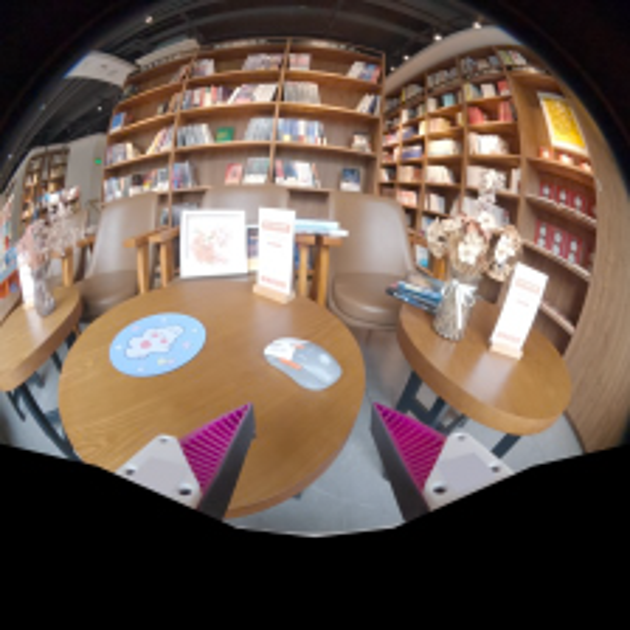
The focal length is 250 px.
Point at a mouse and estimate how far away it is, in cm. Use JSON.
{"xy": [305, 361], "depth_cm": 34.8}
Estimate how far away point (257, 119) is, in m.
1.454
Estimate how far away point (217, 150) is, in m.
1.685
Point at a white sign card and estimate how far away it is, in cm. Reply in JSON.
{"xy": [516, 327], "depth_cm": 43.6}
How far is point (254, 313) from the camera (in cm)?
52.1
